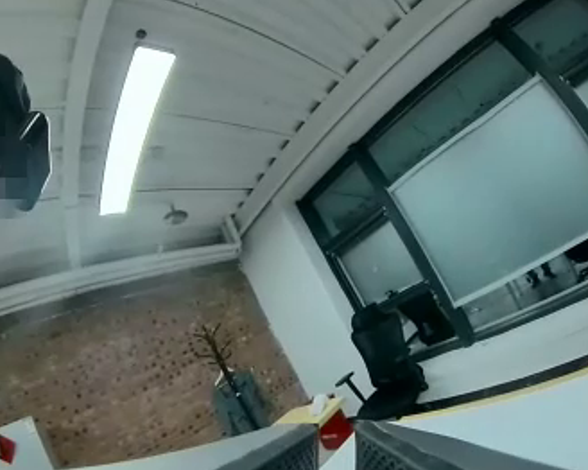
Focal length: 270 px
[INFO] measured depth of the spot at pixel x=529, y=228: 1.7 meters
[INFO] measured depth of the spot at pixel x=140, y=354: 2.4 meters
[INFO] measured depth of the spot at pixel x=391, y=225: 2.6 meters
